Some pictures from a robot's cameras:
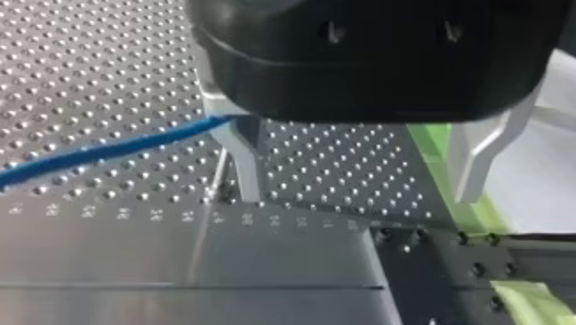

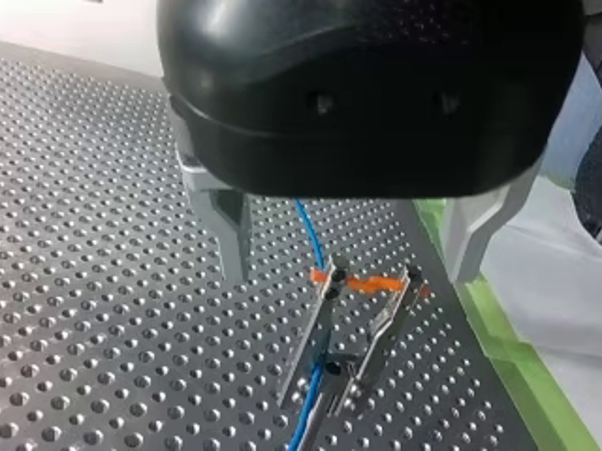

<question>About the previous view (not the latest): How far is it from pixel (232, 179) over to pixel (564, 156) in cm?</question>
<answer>38.6</answer>
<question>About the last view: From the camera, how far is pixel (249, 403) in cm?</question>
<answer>33.5</answer>
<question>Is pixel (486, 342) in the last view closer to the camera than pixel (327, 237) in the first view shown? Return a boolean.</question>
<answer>false</answer>
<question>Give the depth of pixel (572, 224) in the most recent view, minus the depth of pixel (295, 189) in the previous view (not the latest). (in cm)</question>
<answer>39.3</answer>
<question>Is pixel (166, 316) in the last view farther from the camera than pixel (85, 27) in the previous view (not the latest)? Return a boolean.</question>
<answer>false</answer>
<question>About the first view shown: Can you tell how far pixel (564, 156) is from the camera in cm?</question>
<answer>57.2</answer>
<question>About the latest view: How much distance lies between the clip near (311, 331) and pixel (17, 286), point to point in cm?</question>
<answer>26.1</answer>
